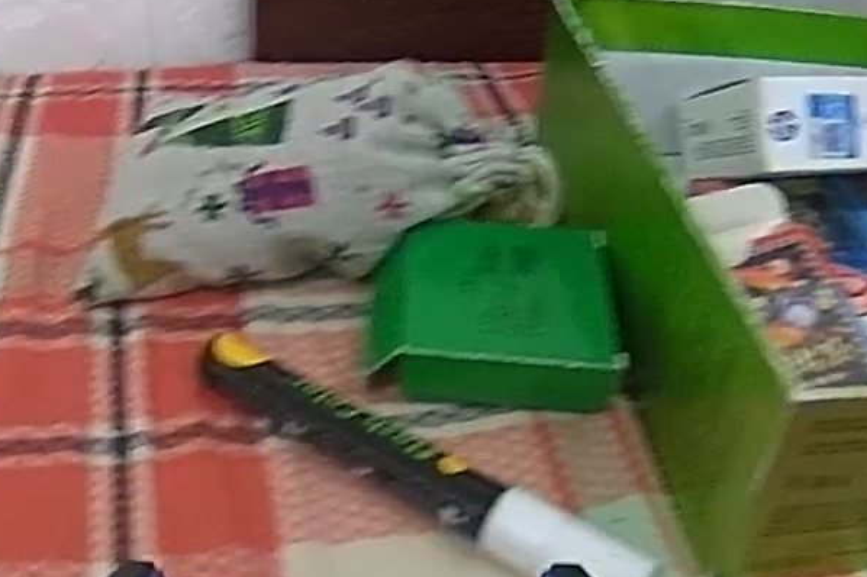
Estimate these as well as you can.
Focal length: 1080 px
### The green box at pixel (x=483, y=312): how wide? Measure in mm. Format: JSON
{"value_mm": 68}

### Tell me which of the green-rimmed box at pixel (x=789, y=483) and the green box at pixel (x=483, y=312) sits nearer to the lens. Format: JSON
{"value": "green-rimmed box"}

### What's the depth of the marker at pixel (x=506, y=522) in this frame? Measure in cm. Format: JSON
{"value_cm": 24.8}

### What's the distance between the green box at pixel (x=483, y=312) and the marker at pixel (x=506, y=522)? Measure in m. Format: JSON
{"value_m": 0.067}

